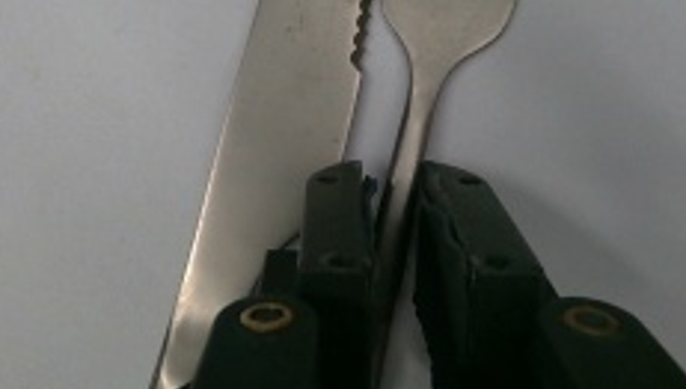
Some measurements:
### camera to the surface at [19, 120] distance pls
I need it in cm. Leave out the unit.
11.2

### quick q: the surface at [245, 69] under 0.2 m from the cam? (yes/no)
Yes

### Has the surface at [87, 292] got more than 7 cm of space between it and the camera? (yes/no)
Yes

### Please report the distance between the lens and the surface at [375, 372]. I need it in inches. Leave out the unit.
4.4

